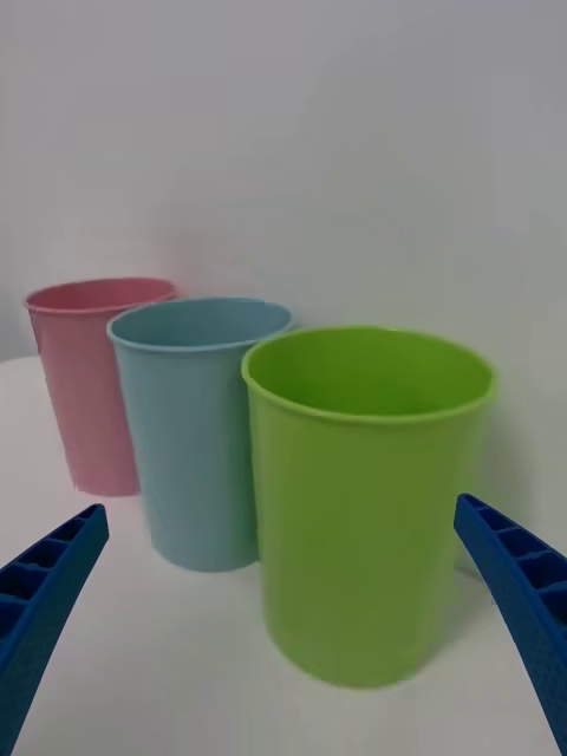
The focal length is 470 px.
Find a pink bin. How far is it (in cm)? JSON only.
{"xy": [89, 390], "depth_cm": 48.1}
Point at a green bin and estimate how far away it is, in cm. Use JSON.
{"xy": [367, 508], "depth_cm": 26.5}
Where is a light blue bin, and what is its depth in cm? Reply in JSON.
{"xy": [195, 437], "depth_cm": 37.1}
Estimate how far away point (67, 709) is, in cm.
31.9
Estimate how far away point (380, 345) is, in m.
0.38
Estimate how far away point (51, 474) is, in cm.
58.5
